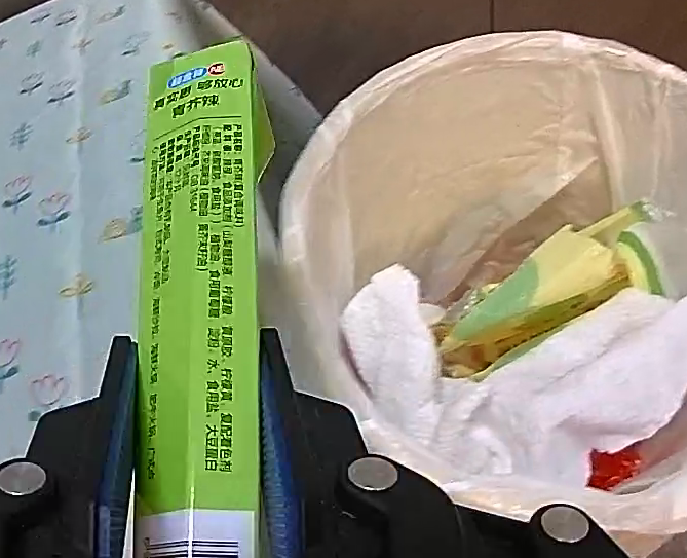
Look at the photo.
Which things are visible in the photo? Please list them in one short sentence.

The photo shows a green box held between black gripper jaws, a lined bin containing a white cloth-like item and discarded packaging, and a light blue surface with a floral pattern.

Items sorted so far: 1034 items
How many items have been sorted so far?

1034 items

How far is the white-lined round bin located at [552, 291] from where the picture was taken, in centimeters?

approximately 31.8 cm

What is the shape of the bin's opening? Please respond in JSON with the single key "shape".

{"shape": "round"}

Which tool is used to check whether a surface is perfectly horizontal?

A spirit level

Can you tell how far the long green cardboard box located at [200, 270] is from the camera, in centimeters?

approximately 11.6 cm

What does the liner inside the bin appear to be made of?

The liner appears to be made of thin, translucent plastic.

